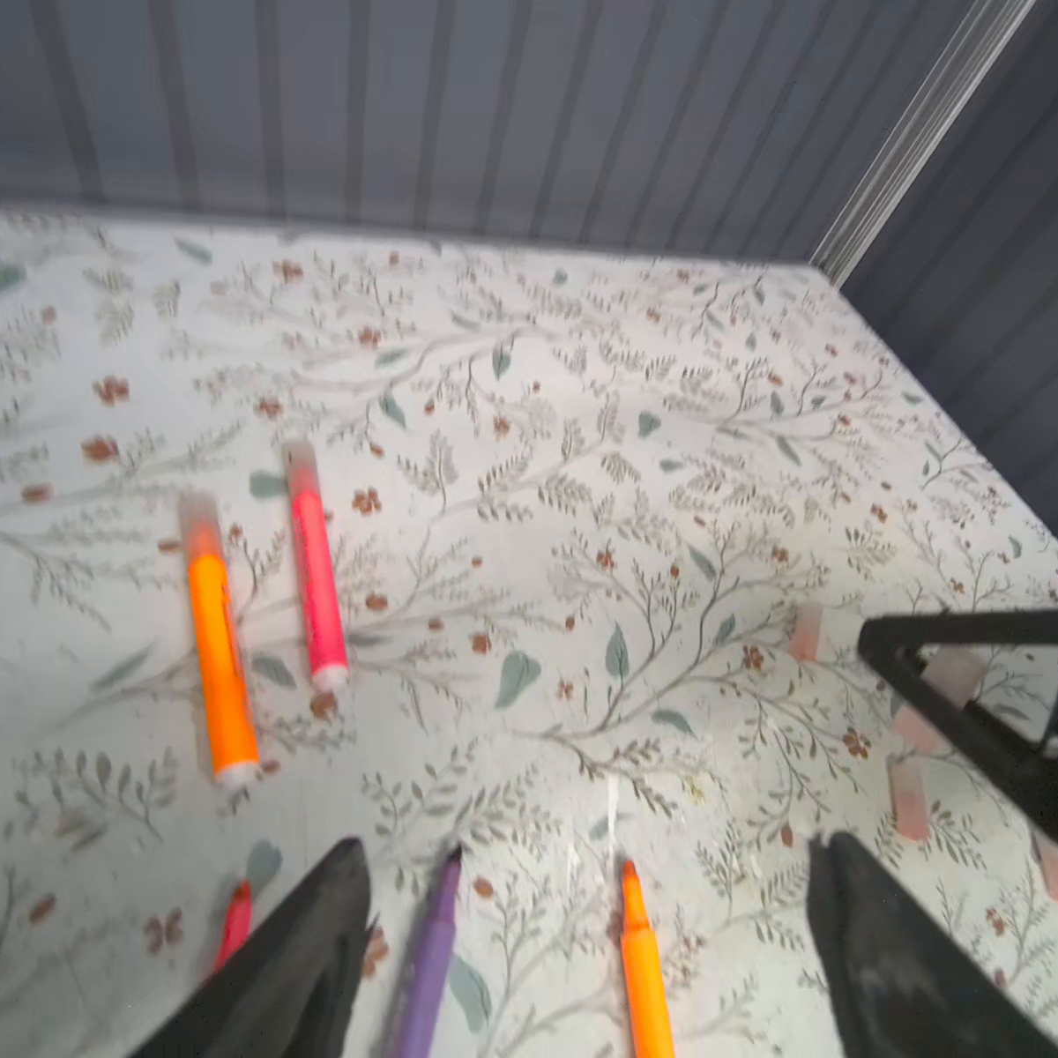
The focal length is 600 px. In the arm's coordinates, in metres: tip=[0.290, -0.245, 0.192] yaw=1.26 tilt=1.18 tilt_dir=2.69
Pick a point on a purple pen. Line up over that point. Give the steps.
Purple pen: pixel (429, 967)
Where the gripper would land: (436, 976)
Error right in the picture ≈ -0.003 m
Error up in the picture ≈ 0.002 m
Picture right, in the arm's axes = (cos(yaw), sin(yaw)) = (cos(1.26), sin(1.26)) = (0.306, 0.952)
Picture up, in the arm's axes = (-sin(yaw), cos(yaw)) = (-0.952, 0.306)
Move = error right × picture right + error up × picture up = -0.003 × (0.306, 0.952) + 0.002 × (-0.952, 0.306) = (-0.003, -0.002) m
New position = tip + move = (0.290, -0.245) + (-0.003, -0.002) = (0.287, -0.247) m
Distance to move = √((-0.003)² + (-0.002)²) = 0.004 m
Already lined up (within 0.02 m)? 0.004 < 0.02, so yes
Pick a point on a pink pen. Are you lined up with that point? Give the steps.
Pink pen: pixel (330, 666)
Where the gripper would land: (436, 976)
Error right in the picture ≈ -0.063 m
Error up in the picture ≈ 0.104 m
Picture right, in the arm's axes = (cos(yaw), sin(yaw)) = (cos(1.26), sin(1.26)) = (0.306, 0.952)
Picture up, in the arm's axes = (-sin(yaw), cos(yaw)) = (-0.952, 0.306)
Move = error right × picture right + error up × picture up = -0.063 × (0.306, 0.952) + 0.104 × (-0.952, 0.306) = (-0.118, -0.028) m
New position = tip + move = (0.290, -0.245) + (-0.118, -0.028) = (0.172, -0.273) m
Distance to move = √((-0.118)² + (-0.028)²) = 0.121 m
Lined up (within 0.02 m)? 0.121 ≥ 0.02, so no
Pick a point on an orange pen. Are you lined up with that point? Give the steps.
Orange pen: pixel (235, 765)
Where the gripper would land: (436, 976)
Error right in the picture ≈ -0.087 m
Error up in the picture ≈ 0.061 m
Picture right, in the arm's axes = (cos(yaw), sin(yaw)) = (cos(1.26), sin(1.26)) = (0.306, 0.952)
Picture up, in the arm's axes = (-sin(yaw), cos(yaw)) = (-0.952, 0.306)
Move = error right × picture right + error up × picture up = -0.087 × (0.306, 0.952) + 0.061 × (-0.952, 0.306) = (-0.085, -0.064) m
New position = tip + move = (0.290, -0.245) + (-0.085, -0.064) = (0.205, -0.309) m
Distance to move = √((-0.085)² + (-0.064)²) = 0.106 m
Lined up (within 0.02 m)? 0.106 ≥ 0.02, so no
